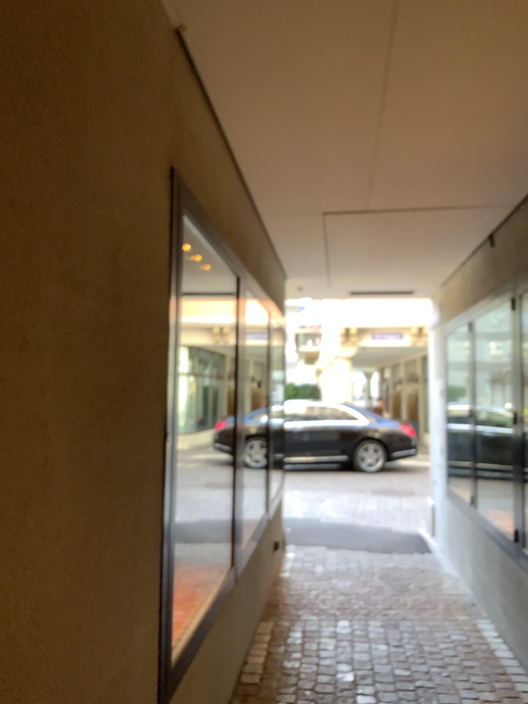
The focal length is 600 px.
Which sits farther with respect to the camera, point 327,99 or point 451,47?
point 327,99

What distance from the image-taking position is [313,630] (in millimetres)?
3736

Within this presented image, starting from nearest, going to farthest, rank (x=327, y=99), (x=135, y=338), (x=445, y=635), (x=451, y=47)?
(x=135, y=338) → (x=451, y=47) → (x=327, y=99) → (x=445, y=635)

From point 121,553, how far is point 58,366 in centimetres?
55

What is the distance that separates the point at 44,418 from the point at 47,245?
1.00 ft

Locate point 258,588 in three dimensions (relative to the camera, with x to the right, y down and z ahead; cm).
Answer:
(-4, 149, 373)

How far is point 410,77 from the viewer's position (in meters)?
2.05

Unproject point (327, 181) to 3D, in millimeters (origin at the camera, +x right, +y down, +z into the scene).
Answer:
(320, -867, 3070)

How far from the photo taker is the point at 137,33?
1.50m

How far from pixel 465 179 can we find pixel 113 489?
2.43 m

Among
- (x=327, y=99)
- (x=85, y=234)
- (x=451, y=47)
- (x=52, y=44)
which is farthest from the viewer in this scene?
(x=327, y=99)

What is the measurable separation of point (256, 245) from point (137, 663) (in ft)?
8.27

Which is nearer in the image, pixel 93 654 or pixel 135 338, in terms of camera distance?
pixel 93 654

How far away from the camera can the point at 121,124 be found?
1.39 meters

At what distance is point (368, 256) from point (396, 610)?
8.79 ft

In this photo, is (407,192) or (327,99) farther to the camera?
(407,192)

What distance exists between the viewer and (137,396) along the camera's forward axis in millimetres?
1525

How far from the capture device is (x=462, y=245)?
4348 mm

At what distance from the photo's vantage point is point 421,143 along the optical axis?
2.57 metres

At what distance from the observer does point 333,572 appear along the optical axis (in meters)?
4.77

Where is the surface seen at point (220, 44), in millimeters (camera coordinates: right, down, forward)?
(-143, -968, 1887)

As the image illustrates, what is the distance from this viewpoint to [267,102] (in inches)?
88.3

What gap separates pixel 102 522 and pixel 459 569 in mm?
4033
